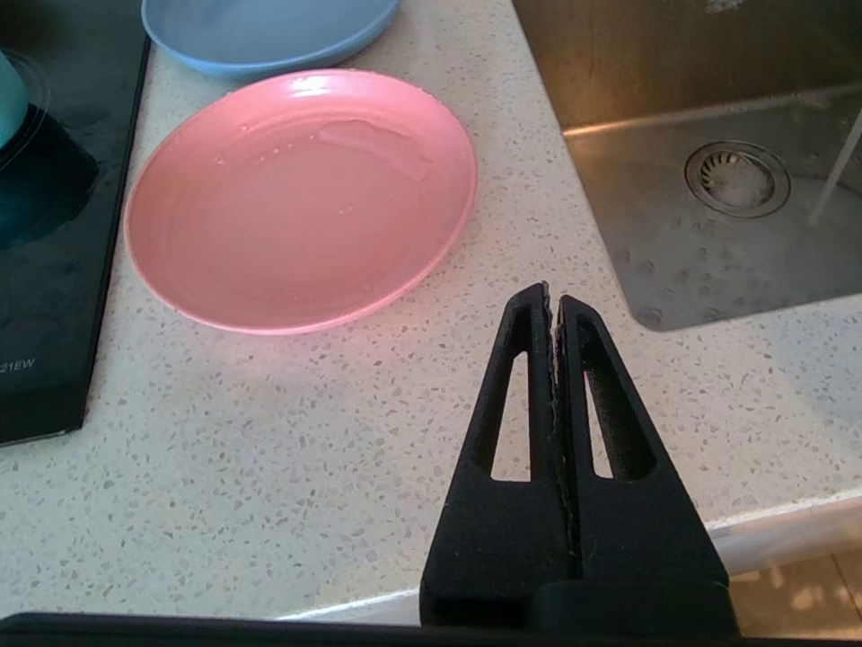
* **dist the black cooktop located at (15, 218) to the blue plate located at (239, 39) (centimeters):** 21.2
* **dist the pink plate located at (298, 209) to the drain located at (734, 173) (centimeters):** 51.5
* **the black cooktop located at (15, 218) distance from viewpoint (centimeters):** 36.5
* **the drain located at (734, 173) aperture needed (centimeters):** 11.5
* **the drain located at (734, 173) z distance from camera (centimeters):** 67.2
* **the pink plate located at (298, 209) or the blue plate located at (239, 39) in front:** pink plate
